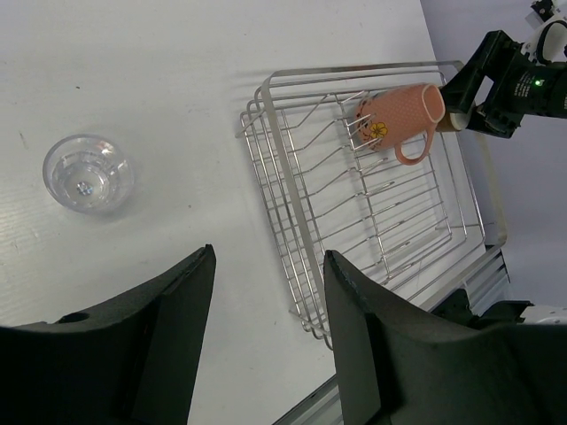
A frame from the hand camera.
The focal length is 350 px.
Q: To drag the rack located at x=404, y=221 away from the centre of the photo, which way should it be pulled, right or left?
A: right
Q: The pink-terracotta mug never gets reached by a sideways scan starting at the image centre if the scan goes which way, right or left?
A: left
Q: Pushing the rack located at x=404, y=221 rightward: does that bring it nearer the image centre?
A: no
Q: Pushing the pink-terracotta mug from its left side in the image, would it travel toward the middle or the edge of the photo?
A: the edge
